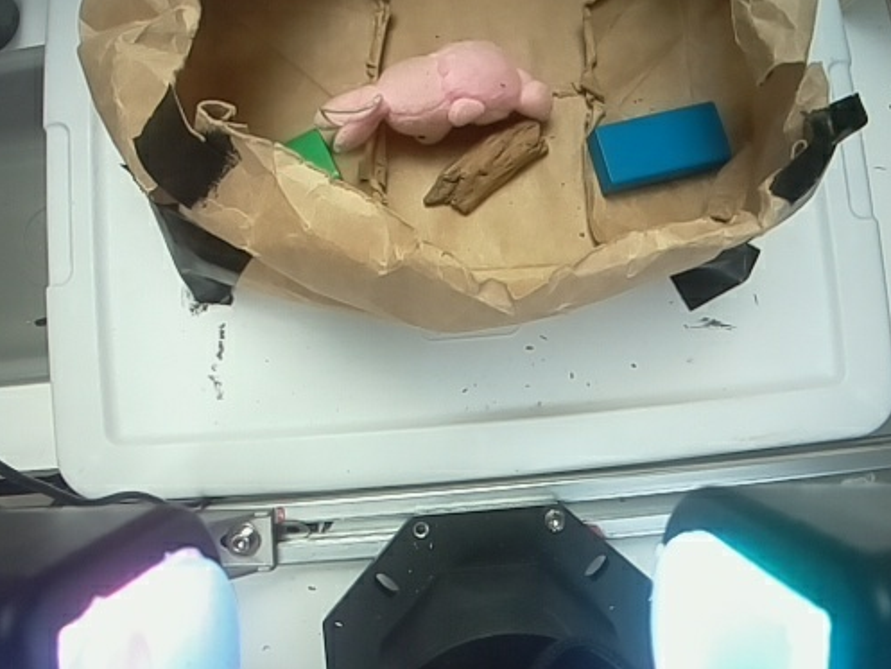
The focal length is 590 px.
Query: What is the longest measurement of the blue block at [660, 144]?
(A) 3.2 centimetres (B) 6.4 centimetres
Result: B
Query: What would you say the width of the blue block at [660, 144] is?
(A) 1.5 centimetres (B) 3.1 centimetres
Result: B
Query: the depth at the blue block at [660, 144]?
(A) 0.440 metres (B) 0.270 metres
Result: B
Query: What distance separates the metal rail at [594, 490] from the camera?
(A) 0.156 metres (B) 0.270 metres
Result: B
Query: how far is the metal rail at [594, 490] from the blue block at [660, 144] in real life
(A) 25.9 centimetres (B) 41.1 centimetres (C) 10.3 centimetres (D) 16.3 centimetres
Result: D
